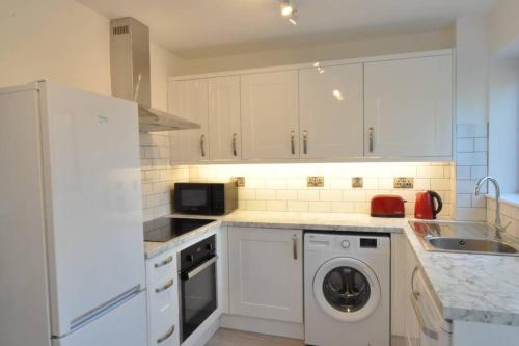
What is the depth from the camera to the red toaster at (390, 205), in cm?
257.1
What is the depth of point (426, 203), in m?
2.433
